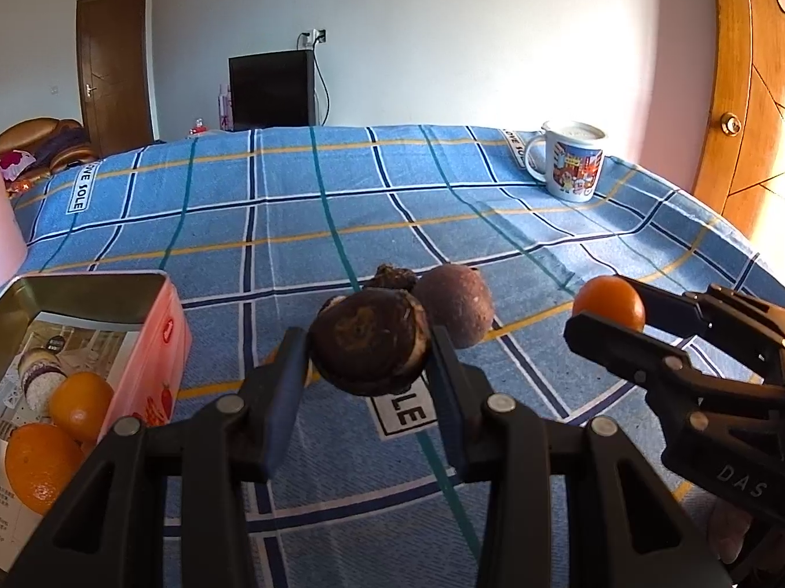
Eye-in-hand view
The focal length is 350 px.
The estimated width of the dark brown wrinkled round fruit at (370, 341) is 3.8 centimetres.
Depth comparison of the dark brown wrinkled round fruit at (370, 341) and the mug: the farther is the mug.
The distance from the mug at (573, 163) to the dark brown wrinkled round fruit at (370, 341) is 41.8 centimetres.
